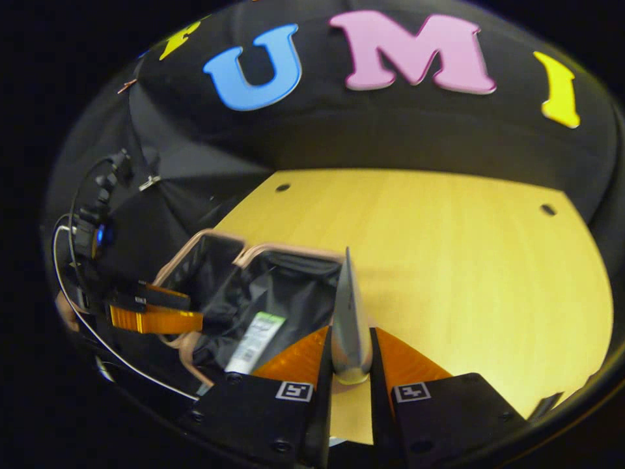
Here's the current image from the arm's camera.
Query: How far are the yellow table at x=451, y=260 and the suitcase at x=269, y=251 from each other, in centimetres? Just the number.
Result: 35.6
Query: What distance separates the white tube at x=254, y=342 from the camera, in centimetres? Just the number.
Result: 28.6
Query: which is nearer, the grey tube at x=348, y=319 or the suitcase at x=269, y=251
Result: grey tube
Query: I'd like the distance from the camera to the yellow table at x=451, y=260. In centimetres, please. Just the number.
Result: 32.4
